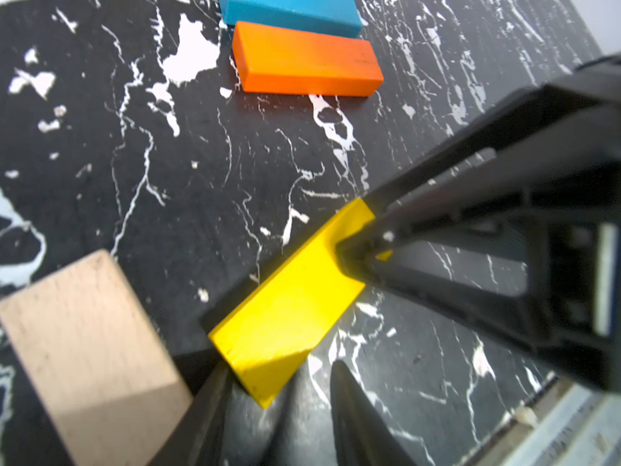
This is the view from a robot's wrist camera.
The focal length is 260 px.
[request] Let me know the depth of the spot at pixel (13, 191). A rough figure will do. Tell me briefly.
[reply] Roughly 8 centimetres from the viewpoint.
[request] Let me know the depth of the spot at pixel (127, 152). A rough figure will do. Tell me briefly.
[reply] Roughly 10 centimetres from the viewpoint.
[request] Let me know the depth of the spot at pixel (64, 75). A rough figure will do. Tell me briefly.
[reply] Roughly 10 centimetres from the viewpoint.
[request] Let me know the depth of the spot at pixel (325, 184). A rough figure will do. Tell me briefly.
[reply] Roughly 14 centimetres from the viewpoint.
